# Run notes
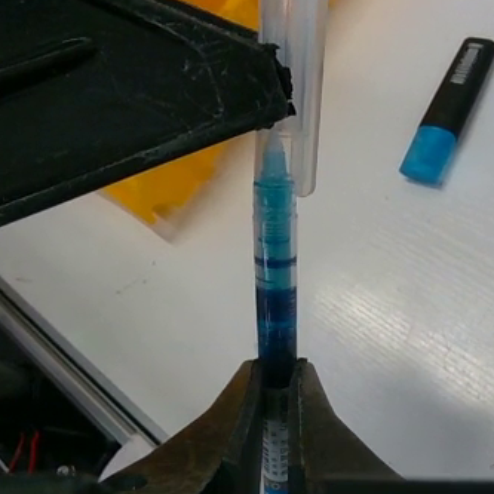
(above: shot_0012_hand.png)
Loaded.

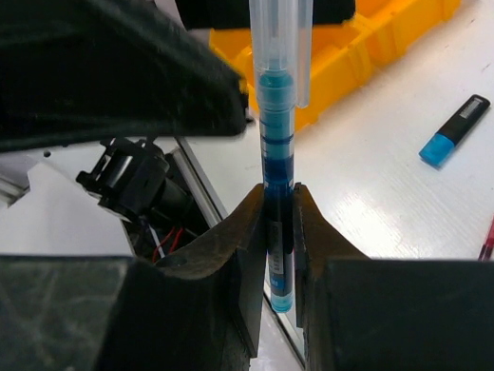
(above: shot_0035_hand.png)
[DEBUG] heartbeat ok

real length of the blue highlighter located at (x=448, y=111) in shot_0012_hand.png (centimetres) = 10.7
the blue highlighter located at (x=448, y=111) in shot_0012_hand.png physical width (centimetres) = 2.7
